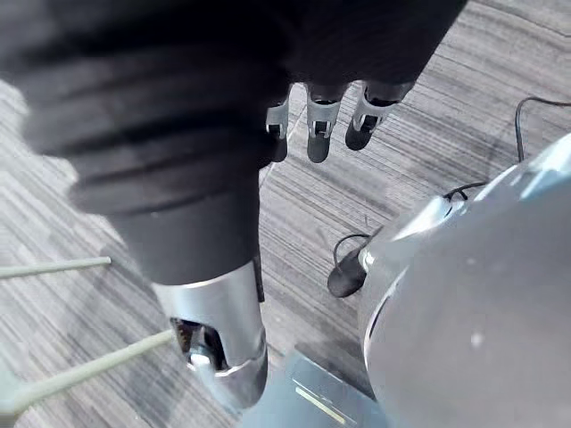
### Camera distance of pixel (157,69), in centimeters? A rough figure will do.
4 cm.

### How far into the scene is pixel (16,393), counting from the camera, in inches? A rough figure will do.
13 in.

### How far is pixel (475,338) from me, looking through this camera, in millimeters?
82 mm.

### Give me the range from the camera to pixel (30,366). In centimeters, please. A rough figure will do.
89 cm.

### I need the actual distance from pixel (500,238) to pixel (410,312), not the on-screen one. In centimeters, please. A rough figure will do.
4 cm.

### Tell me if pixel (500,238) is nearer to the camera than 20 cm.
Yes.

